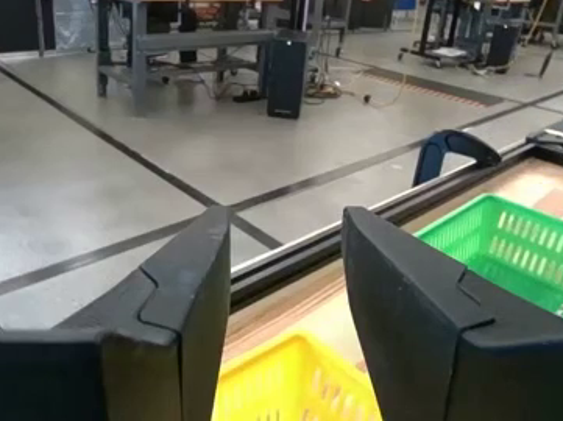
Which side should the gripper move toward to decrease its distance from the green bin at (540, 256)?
right
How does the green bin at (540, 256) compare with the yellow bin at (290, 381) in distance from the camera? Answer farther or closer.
farther
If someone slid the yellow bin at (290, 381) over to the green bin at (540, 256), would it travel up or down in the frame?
up
